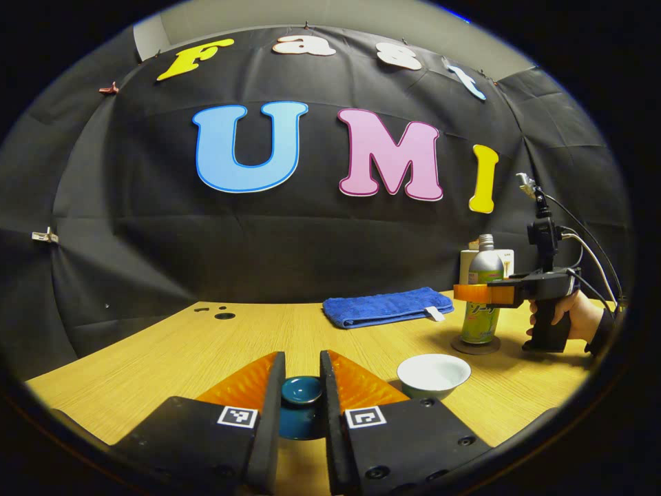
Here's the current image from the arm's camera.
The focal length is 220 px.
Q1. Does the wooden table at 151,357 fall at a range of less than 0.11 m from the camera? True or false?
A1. false

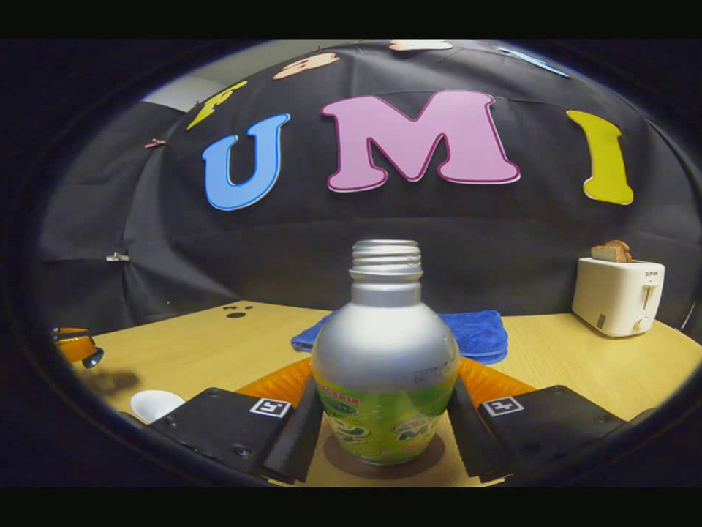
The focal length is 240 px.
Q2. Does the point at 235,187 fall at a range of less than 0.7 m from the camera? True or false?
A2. true

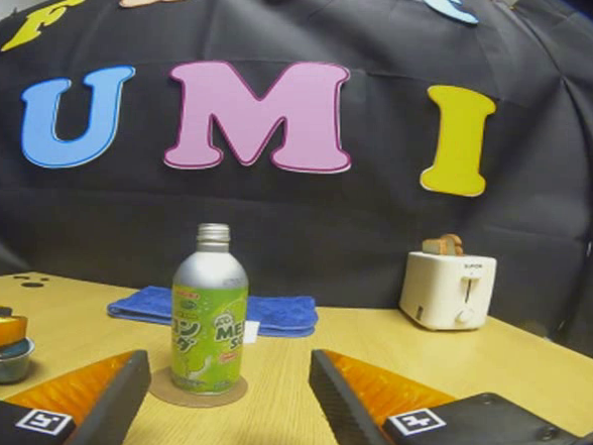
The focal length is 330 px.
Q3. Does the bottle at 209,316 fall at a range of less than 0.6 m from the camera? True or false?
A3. true

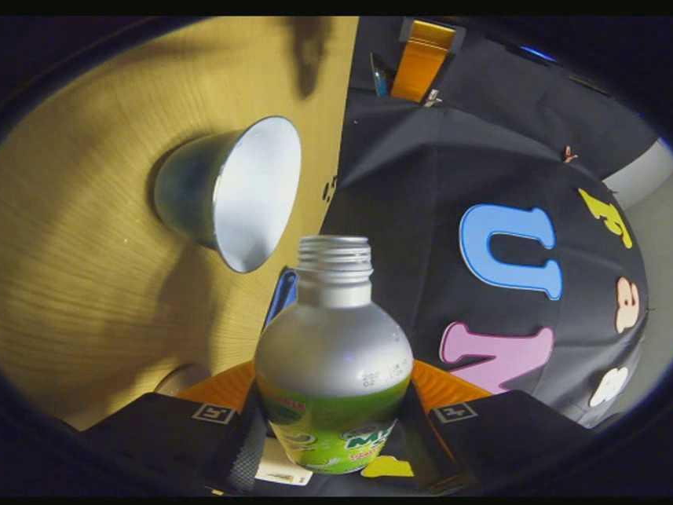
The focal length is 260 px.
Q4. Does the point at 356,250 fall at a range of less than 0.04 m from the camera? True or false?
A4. false

